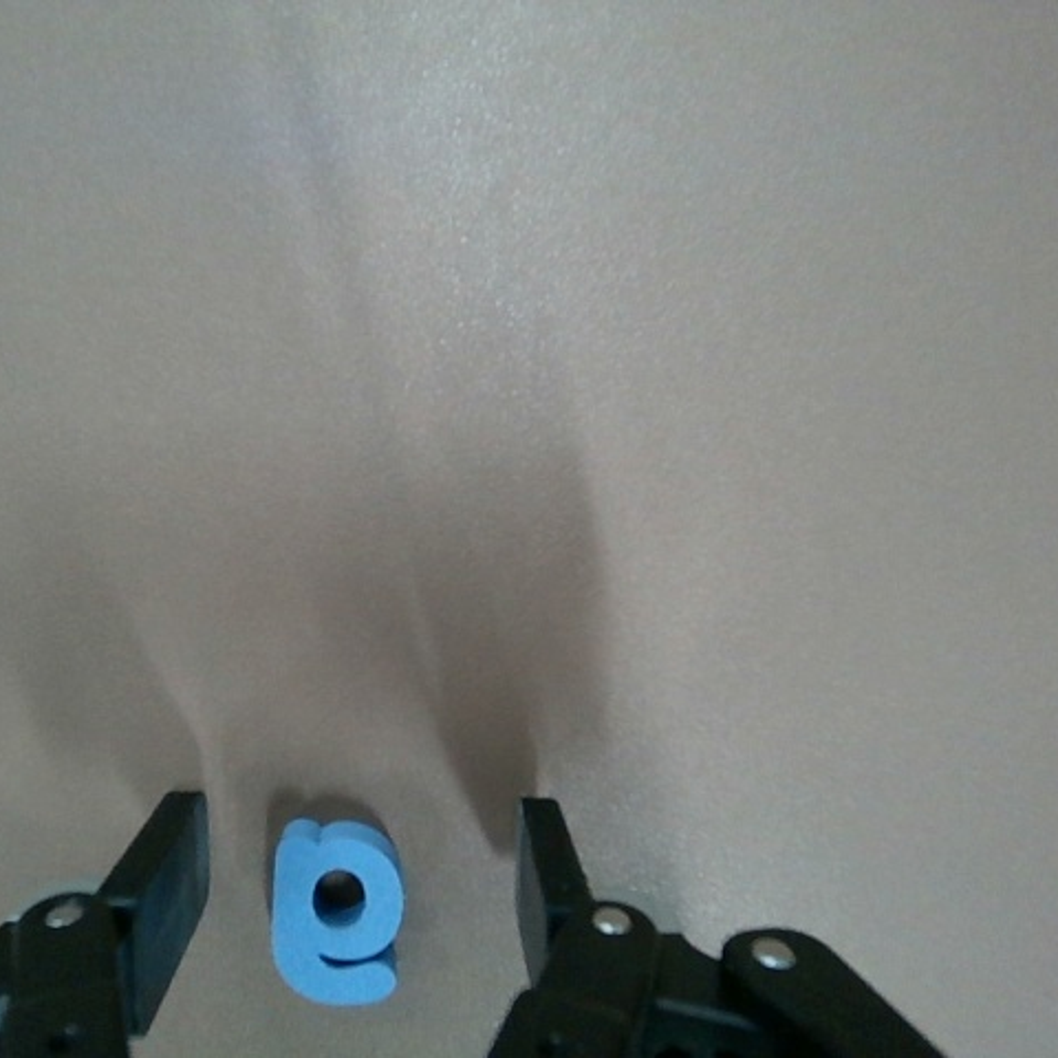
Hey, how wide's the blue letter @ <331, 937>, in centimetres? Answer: 2.4 cm
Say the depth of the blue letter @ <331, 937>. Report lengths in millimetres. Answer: 156 mm
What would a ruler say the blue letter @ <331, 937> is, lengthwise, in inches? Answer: 1.4 in
